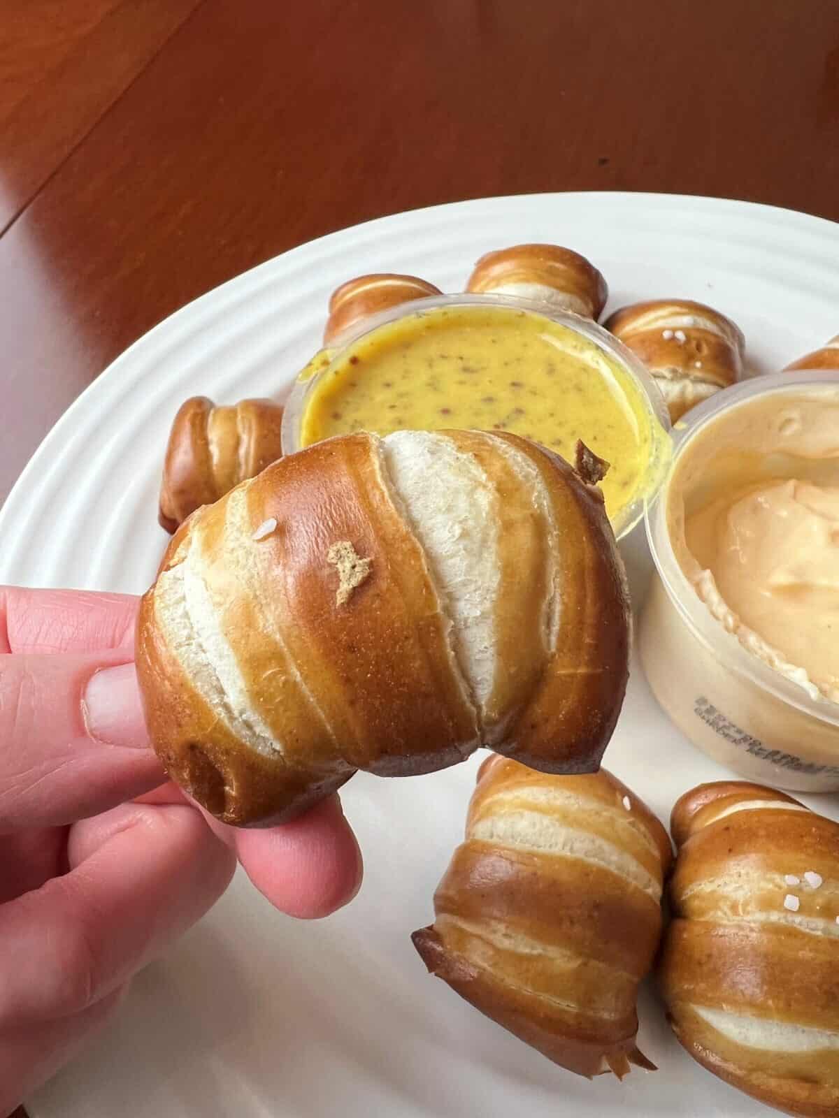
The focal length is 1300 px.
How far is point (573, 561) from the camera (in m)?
0.135
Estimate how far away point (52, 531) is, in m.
0.249
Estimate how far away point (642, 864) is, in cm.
19.1
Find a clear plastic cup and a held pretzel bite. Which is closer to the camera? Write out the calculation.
Clear plastic cup: at (520, 305), depth ≈ 26.1 cm
Held pretzel bite: at (385, 620), depth ≈ 13.1 cm
Comparison: 13.1 < 26.1
Closer to the camera: held pretzel bite
